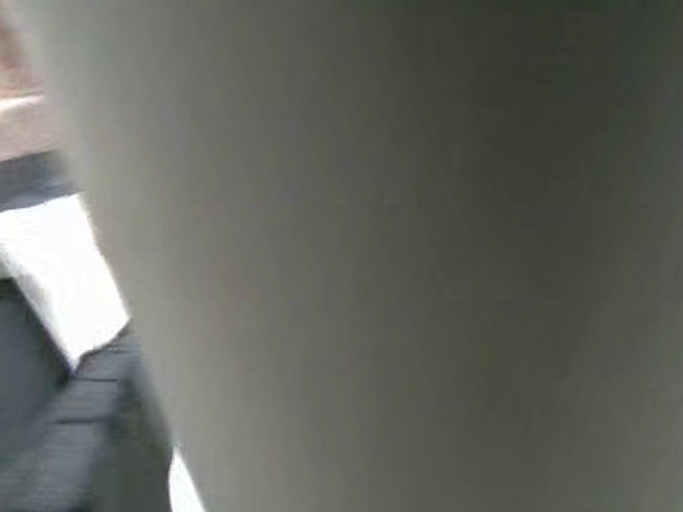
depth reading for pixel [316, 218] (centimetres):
4.3
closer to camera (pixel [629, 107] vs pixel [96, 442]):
pixel [629, 107]
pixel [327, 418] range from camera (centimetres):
5.2
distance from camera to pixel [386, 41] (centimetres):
3.8
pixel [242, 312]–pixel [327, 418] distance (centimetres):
1.2
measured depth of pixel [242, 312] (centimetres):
4.9
